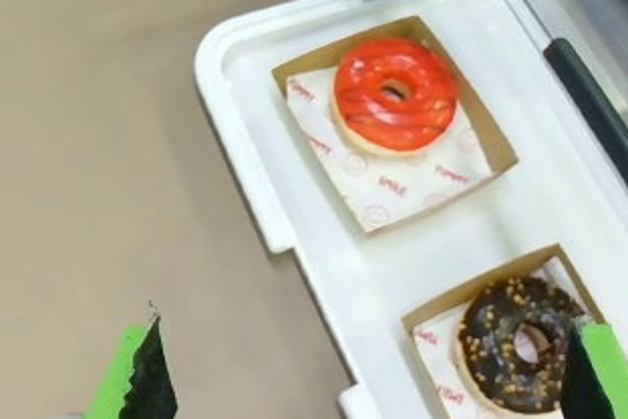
Q: The red donut @ (393, 87) less wide than 5 cm?
A: No
